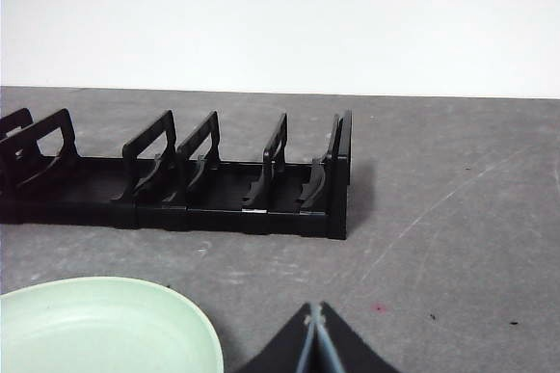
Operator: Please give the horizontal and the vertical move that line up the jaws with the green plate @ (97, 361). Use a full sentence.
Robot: In the plane at right angles to the fingers, the tool must move to align with the green plate @ (97, 361) by 5.3 in left and 4.0 in down.
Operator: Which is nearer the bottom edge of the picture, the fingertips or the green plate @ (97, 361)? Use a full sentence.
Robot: The green plate @ (97, 361) is closer to the bottom edge than the fingertips.
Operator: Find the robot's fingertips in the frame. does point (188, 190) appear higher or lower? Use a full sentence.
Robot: In the frame, point (188, 190) appears higher than the robot's fingertips.
